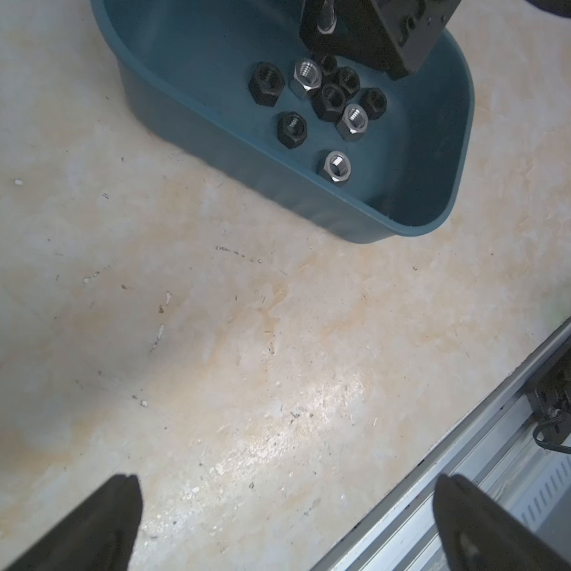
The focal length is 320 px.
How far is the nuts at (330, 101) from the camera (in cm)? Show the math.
Physical size ≈ 2.9 cm
Edges: (318, 116), (342, 90)
Size in the image = √((342 - 318)² + (116 - 90)²) = 35 px
Depth = focal length · physical size / size in the image = 320 · 2.9 / 35 = 26.5 cm
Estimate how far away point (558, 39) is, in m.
0.421
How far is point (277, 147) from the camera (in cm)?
24.8
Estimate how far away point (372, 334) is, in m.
0.269
